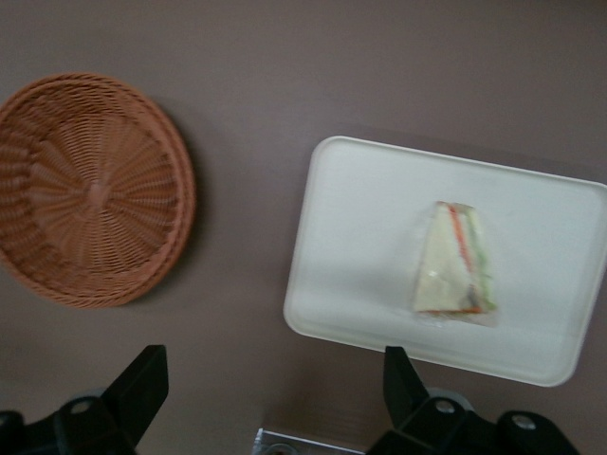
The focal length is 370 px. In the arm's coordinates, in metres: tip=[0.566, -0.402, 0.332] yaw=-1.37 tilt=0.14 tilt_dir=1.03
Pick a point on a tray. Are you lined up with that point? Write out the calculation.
Tray: pixel (361, 285)
Spot straight below the gripper: (320, 253)
Offset right in the image: about 0.054 m
Offset up in the image: about -0.043 m
Image right, in the arm's axes = (cos(yaw), sin(yaw)) = (cos(-1.37), sin(-1.37)) = (0.199, -0.980)
Image up, in the arm's axes = (-sin(yaw), cos(yaw)) = (0.980, 0.199)
Move = offset right * image right + offset up * image up = 0.054 * (0.199, -0.980) + (-0.043) * (0.980, 0.199) = (-0.031, -0.061) m
New position = tip + move = (0.566, -0.402) + (-0.031, -0.061) = (0.535, -0.463) m
Length of the move = sqrt((-0.031)^2 + (-0.061)^2) = 0.068 m
Lined up (within 0.02 m)? 0.068 >= 0.02, so no
